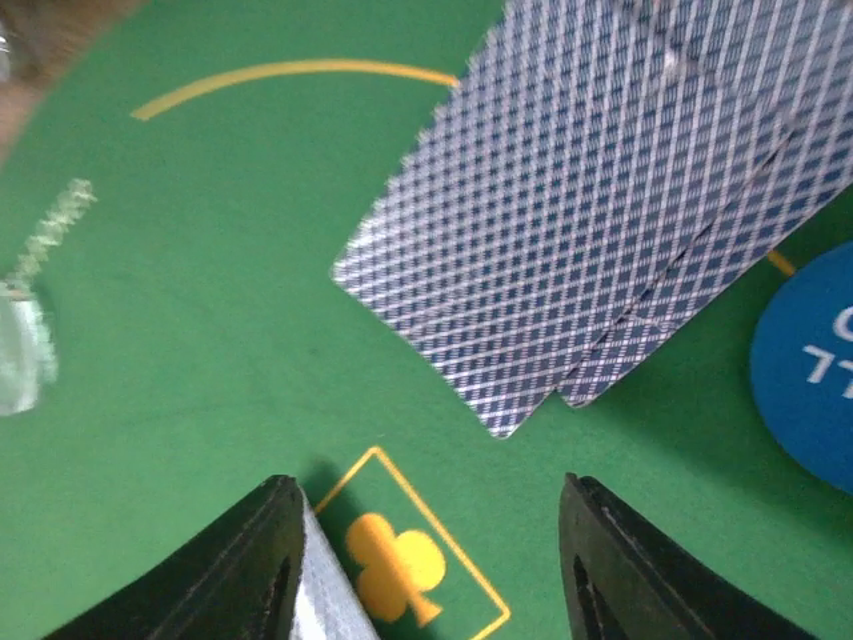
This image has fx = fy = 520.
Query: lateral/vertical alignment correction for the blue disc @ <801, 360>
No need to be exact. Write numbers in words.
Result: right: seven centimetres, then up: two centimetres
